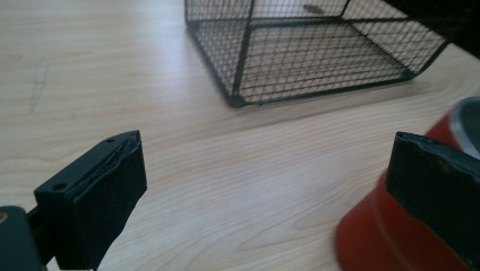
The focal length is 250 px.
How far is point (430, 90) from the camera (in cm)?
38.2
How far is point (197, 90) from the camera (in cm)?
29.3
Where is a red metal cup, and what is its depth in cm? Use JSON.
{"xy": [385, 241], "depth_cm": 14.2}
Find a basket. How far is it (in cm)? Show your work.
Location: (289, 49)
Edges: (202, 53), (438, 53)
Span in the image = 438 − 202 = 236 px
Physical span ≈ 35.0 cm
Distance from the camera = focal length × physical span ÷ span in the image = 250 × 35.0 ÷ 236 = 37.1 cm
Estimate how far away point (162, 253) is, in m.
0.175
